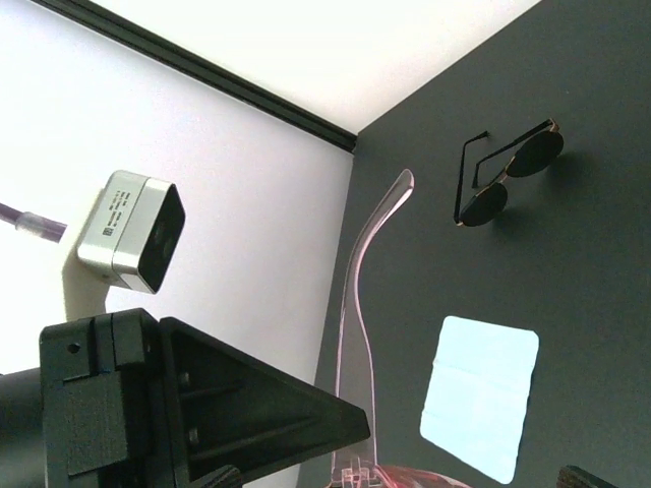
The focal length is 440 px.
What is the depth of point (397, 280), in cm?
62.6
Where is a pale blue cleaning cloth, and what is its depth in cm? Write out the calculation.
Pixel: (473, 417)
Edge pixels: (464, 461), (491, 324)
Size in pixels = sqrt((491 - 464)**2 + (461 - 324)**2) = 140 px
True size ~ 13.7 cm
Depth = focal length * true size / size in pixels = 440 * 13.7 / 140 = 43.1 cm
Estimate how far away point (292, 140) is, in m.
0.876
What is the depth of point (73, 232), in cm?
16.4
